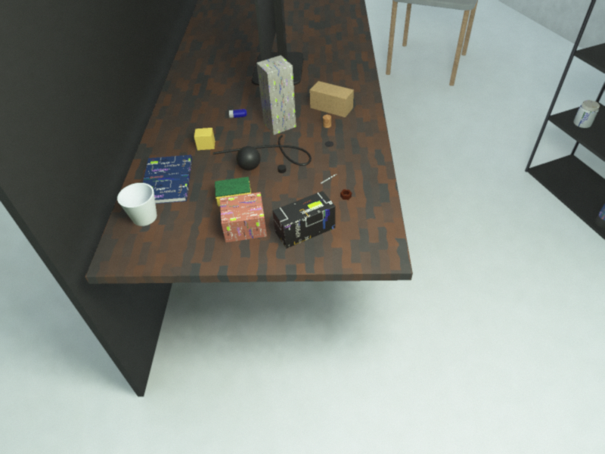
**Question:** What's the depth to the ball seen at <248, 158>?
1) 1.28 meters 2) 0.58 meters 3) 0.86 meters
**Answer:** 1

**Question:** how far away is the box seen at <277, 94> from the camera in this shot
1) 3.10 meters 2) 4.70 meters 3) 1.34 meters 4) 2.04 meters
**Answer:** 3

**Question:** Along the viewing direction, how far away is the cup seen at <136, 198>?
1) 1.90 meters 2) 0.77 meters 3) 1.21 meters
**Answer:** 3

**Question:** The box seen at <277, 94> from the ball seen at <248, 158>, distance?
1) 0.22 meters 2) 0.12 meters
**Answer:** 1

